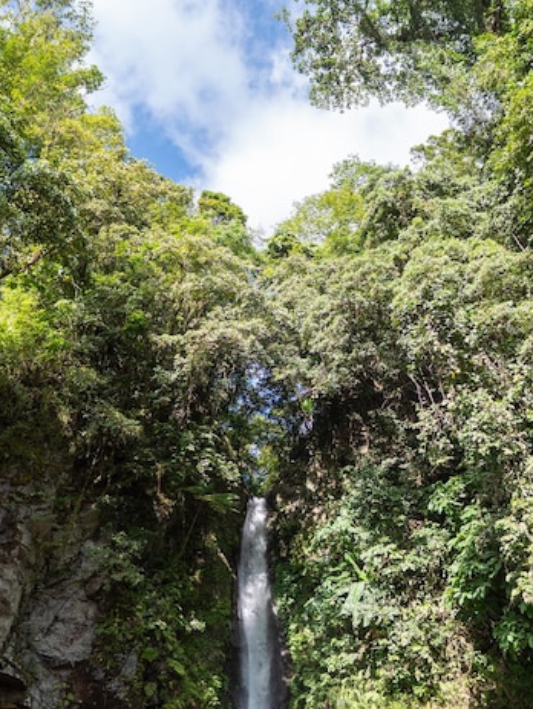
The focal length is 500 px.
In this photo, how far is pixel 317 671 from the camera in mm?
9257

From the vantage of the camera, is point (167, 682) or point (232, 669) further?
point (232, 669)

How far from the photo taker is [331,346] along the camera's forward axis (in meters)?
11.7

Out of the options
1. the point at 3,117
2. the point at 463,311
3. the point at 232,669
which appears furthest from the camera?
the point at 232,669

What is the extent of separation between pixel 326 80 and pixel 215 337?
1534 cm

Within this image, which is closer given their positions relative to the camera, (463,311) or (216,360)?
(463,311)

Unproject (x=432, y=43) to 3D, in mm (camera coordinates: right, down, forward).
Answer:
(6233, -11626, 19640)

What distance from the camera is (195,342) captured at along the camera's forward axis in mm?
10694

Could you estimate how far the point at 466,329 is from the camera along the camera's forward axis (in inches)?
343

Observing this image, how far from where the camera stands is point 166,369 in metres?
10.9

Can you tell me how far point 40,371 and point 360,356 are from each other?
664 centimetres

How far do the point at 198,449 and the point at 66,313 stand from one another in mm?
3810

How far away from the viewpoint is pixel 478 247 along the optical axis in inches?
379

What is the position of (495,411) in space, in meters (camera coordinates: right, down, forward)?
(3.24, 0.81, 7.10)

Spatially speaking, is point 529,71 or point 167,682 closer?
point 167,682

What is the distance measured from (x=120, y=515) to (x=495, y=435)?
6.99 metres

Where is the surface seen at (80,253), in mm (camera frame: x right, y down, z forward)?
(-3161, -1698, 8624)

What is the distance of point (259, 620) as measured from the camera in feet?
39.1

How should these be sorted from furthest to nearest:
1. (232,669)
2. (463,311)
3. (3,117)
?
1. (232,669)
2. (463,311)
3. (3,117)

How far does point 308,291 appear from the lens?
43.6 ft

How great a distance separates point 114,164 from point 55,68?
5.74 m

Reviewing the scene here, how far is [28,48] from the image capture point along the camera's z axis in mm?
15476

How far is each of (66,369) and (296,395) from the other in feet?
18.6
